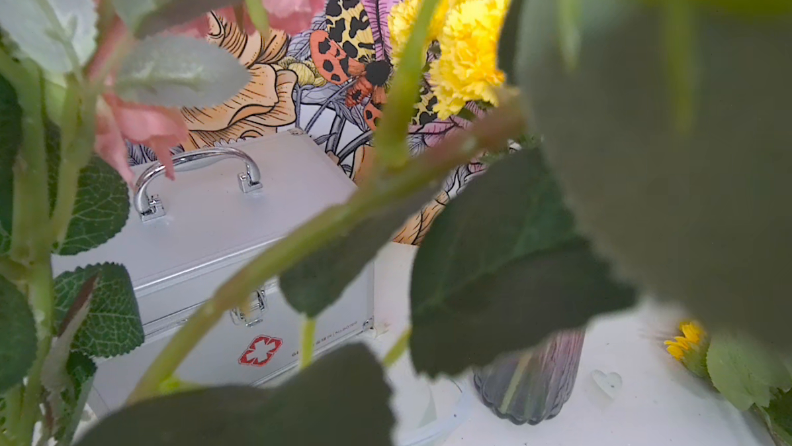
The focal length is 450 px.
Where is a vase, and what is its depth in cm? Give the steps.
Location: (525, 386)
Endpoints: (485, 404), (578, 365)
Apparent size = √((578 − 485)² + (404 − 365)²) = 101 px
Real size ≈ 9.9 cm
Distance from the camera = focal length × real size / apparent size = 450 × 9.9 / 101 = 44.1 cm
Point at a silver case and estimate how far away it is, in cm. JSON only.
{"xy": [185, 250], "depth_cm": 34.1}
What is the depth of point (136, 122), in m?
0.109
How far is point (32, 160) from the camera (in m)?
0.105
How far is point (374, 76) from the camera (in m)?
0.482
